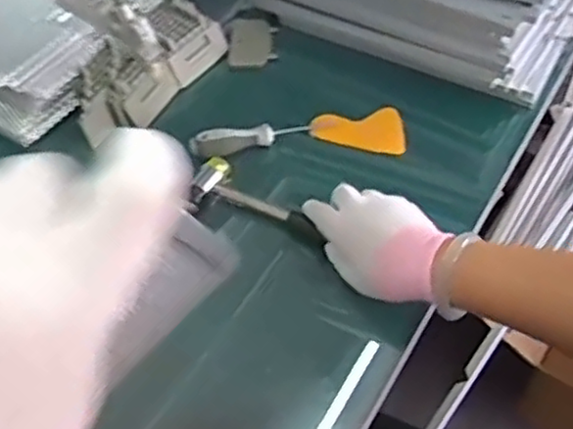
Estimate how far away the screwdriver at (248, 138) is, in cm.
75.9
